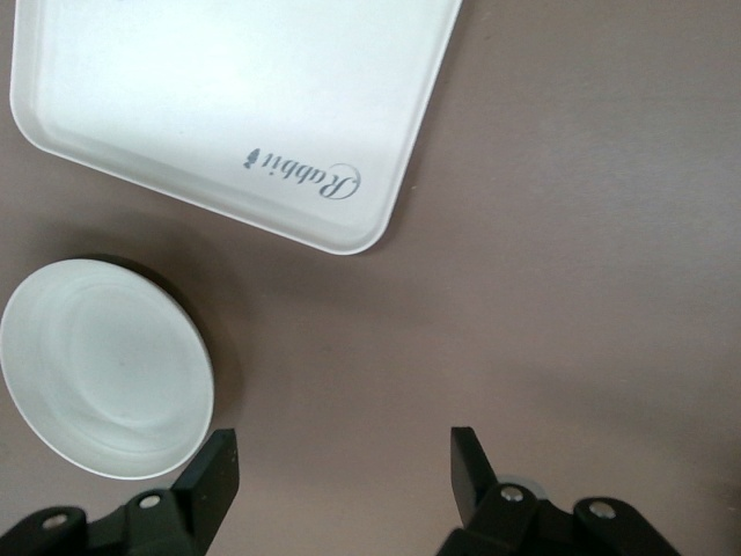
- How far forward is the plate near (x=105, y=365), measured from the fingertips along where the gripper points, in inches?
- Still 9.0 in.
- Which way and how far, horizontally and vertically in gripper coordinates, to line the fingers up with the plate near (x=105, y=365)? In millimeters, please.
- You'd move 224 mm left and 43 mm down.
